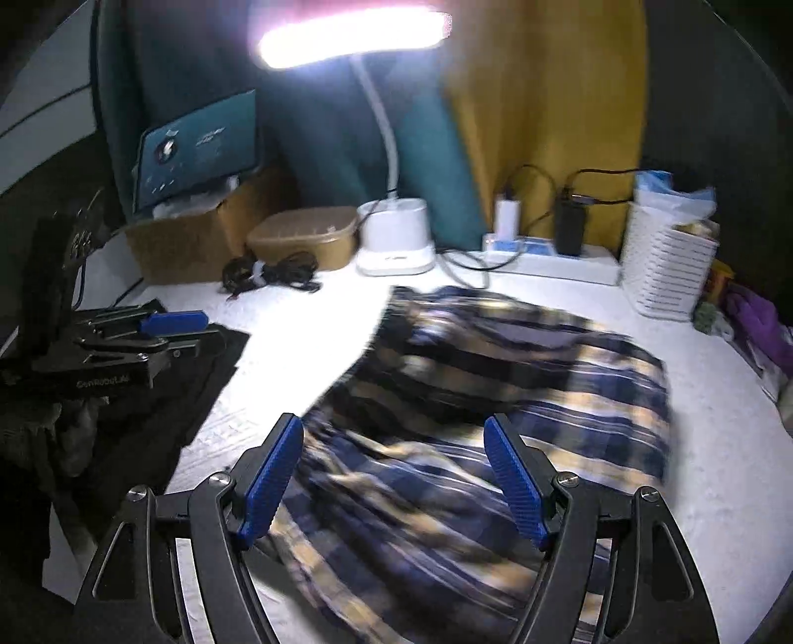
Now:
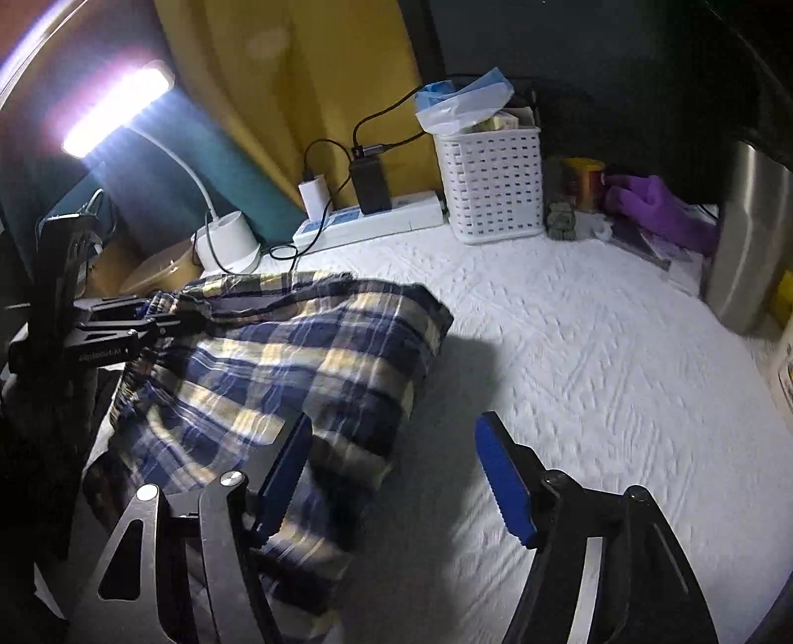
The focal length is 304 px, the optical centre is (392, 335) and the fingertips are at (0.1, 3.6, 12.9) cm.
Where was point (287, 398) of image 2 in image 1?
[613, 445]
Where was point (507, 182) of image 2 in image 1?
[685, 276]
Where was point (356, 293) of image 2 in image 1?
[634, 357]
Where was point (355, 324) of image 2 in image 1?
[647, 388]
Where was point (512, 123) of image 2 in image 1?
[705, 233]
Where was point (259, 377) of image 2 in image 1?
[574, 421]
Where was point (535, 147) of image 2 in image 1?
[710, 256]
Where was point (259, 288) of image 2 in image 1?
[538, 321]
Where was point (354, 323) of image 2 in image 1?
[645, 387]
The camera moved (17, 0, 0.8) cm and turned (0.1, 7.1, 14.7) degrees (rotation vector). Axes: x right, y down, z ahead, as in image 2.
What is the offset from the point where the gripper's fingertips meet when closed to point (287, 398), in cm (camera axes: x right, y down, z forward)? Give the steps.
Match in image 1: (613, 445)
Lens distortion: too large to triangulate
Estimated depth ≈ 14.8 cm
Right of the camera ≈ -5.5 cm
Down from the camera ≈ 3.2 cm
Offset = (right, down, depth) - fingertips = (-5.5, 3.2, 14.8) - (0.1, 3.6, 12.9) = (-5.6, -0.4, 1.9) cm
Between the fingers? no
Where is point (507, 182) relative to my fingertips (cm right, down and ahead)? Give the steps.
Match in image 1: (685, 276)
Lens distortion: too large to triangulate
Estimated depth ≈ 24.9 cm
Right of the camera ≈ 10.9 cm
Down from the camera ≈ -14.7 cm
Offset = (right, down, depth) - fingertips = (10.9, -14.7, 24.9) - (0.1, 3.6, 12.9) = (10.8, -18.3, 12.0) cm
Between the fingers? no
